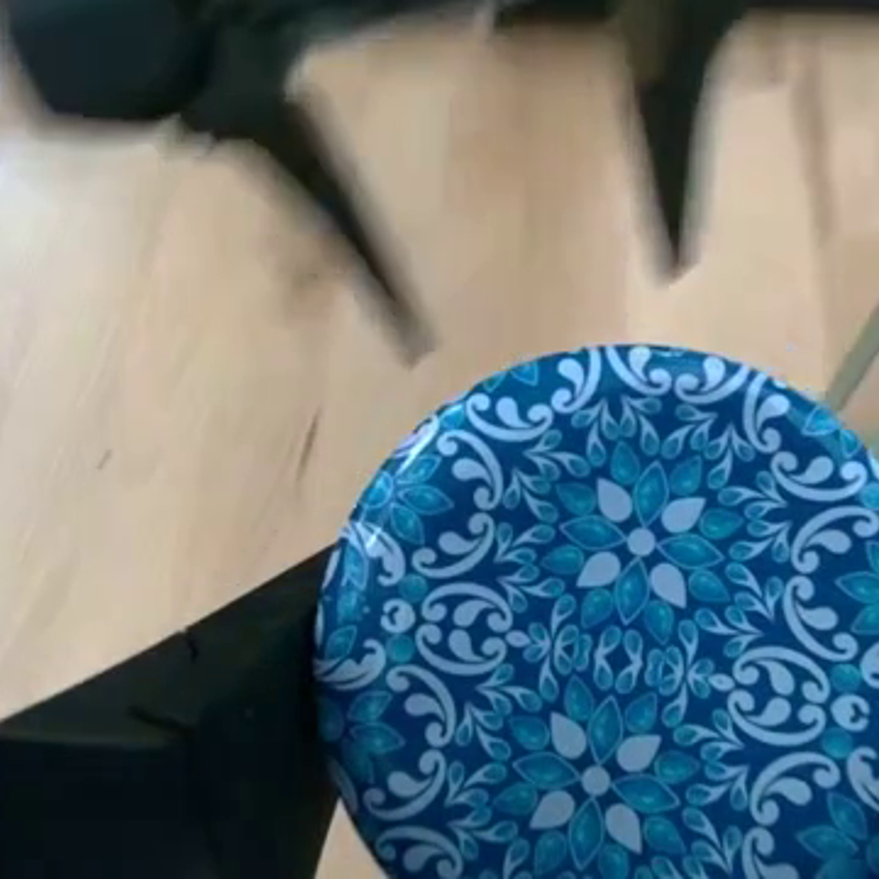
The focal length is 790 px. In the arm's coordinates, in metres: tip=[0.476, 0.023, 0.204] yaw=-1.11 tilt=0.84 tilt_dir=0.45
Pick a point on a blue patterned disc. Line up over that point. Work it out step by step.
Blue patterned disc: pixel (640, 609)
Going straight down, the gripper lands at: (624, 569)
Error right in the image ≈ -0.002 m
Error up in the image ≈ -0.013 m
Image right, in the arm's axes = (cos(yaw), sin(yaw)) = (cos(-1.11), sin(-1.11)) = (0.445, -0.896)
Image up, in the arm's axes = (-sin(yaw), cos(yaw)) = (0.896, 0.445)
Move = error right × image right + error up × image up = -0.002 × (0.445, -0.896) + (-0.013) × (0.896, 0.445) = (-0.013, -0.004) m
Goal = tip + move = (0.476, 0.023) + (-0.013, -0.004) = (0.463, 0.019) m
Length of the move = √((-0.013)² + (-0.004)²) = 0.014 m
Lined up already (within 0.02 m)? 0.014 < 0.02, so yes
